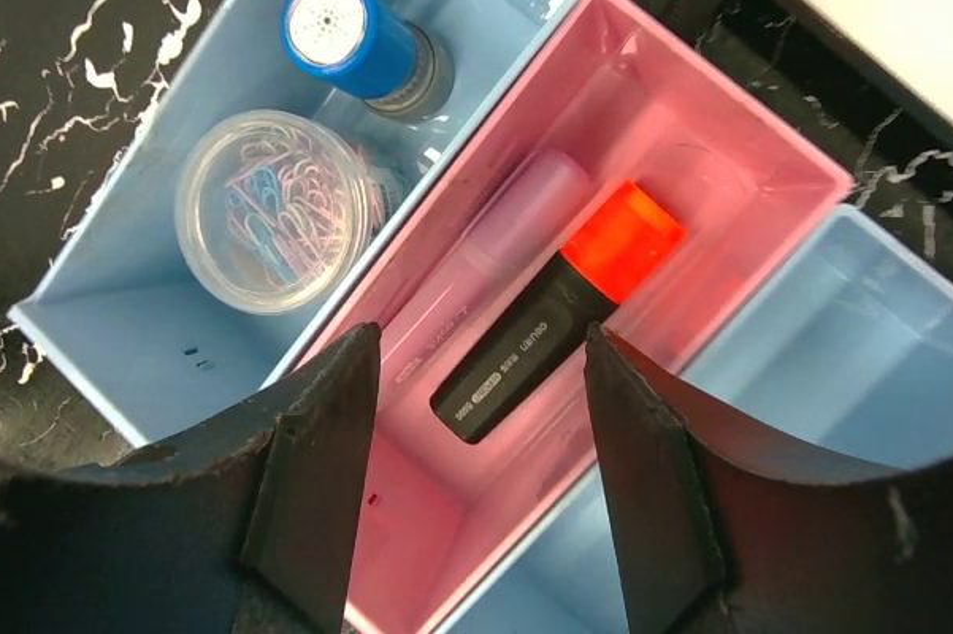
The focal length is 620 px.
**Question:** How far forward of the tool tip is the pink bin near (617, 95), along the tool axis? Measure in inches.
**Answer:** 3.7 inches forward.

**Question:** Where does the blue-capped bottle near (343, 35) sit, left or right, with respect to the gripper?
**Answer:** The answer is left.

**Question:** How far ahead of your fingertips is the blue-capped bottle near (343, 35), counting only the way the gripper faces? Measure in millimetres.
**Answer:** Still 65 millimetres.

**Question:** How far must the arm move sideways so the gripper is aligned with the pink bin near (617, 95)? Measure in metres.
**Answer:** About 0.047 metres right, I think.

